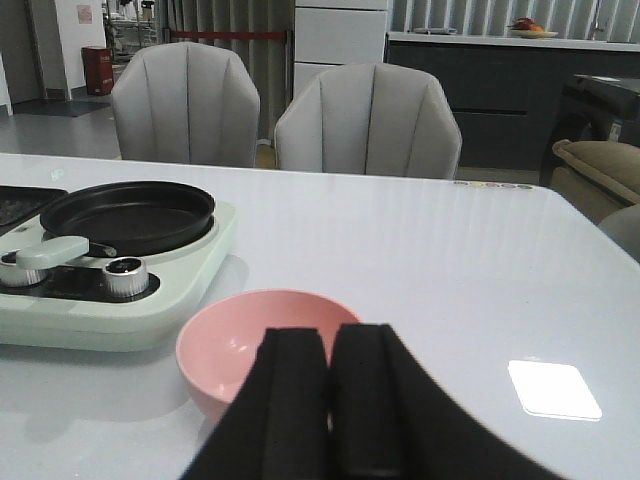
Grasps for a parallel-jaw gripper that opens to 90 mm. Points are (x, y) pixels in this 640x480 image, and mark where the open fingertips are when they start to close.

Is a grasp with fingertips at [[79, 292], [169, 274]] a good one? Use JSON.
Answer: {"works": true}

